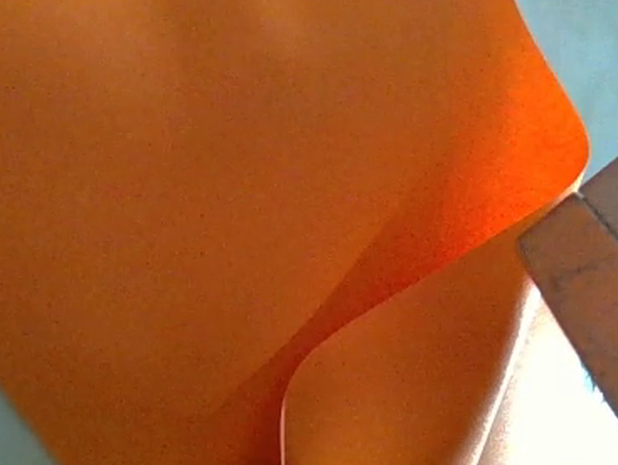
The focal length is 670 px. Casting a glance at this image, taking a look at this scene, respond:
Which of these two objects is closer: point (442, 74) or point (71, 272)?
point (71, 272)

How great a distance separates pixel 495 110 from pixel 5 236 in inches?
3.40

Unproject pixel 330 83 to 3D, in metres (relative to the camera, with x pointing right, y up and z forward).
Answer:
(0.003, 0.021, 0.093)

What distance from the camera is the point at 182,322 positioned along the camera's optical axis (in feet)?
0.265

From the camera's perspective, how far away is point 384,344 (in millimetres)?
105

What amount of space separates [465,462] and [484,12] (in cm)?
8.1

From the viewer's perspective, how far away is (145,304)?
77 millimetres

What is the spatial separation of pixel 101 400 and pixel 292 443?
31mm

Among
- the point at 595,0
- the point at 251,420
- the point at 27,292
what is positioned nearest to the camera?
the point at 27,292

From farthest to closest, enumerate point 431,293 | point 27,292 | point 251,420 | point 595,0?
point 595,0 > point 431,293 > point 251,420 > point 27,292

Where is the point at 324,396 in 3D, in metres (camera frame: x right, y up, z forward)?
(0.002, -0.024, 0.097)

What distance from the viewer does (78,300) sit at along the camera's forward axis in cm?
7.2

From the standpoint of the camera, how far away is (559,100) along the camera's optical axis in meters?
0.134

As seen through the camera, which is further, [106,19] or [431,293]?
[431,293]

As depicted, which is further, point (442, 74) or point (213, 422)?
point (442, 74)

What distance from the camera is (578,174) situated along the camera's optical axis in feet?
0.465

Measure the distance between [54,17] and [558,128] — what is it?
3.97 inches

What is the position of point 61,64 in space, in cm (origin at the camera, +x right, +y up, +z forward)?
(-2.6, 1.7, 6.8)

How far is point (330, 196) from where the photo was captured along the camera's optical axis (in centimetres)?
9.5

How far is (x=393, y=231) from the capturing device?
4.14 inches

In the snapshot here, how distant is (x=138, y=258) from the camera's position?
76mm

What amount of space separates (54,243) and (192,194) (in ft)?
0.058

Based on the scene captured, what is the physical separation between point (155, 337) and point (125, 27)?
36mm
